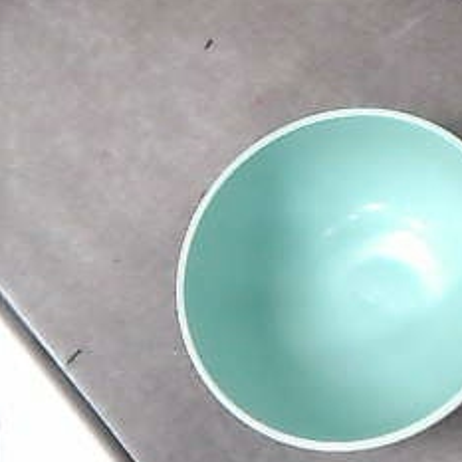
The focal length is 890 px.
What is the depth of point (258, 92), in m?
0.410
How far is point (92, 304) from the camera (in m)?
0.405
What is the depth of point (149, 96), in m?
0.433
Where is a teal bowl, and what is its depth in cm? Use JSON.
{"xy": [349, 270], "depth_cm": 35.9}
